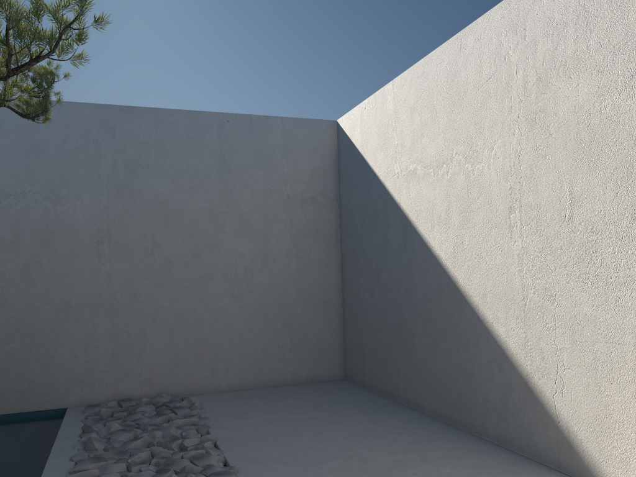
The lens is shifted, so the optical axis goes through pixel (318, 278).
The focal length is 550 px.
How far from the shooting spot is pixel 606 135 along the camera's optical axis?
105 inches

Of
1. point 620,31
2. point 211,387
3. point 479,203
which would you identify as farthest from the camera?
point 211,387

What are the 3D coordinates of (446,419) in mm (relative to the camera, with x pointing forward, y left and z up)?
(4058, -952, -1043)

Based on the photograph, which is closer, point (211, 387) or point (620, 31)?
point (620, 31)

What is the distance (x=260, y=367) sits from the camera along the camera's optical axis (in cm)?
555

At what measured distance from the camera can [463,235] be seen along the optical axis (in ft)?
12.5

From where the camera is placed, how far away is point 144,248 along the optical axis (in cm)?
517

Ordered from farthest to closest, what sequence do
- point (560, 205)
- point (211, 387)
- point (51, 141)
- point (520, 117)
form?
point (211, 387) > point (51, 141) > point (520, 117) > point (560, 205)

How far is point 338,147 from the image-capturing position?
5.81 metres

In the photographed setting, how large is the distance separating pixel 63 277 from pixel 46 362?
761 millimetres

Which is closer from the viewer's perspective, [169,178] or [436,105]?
[436,105]

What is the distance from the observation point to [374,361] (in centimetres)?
518

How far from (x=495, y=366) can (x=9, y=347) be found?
403cm

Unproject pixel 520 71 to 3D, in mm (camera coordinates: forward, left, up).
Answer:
(3218, -1184, 1214)

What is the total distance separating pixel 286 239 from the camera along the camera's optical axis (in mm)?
5649

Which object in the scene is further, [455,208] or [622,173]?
[455,208]

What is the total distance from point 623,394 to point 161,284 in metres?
3.96

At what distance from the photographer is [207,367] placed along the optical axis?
5365 mm

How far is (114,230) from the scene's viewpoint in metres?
5.08

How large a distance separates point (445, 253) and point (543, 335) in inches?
42.5

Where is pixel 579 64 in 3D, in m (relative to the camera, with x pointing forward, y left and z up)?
(2.81, -1.34, 1.09)

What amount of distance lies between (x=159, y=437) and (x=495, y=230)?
2.70 m

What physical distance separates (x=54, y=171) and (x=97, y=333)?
59.1 inches
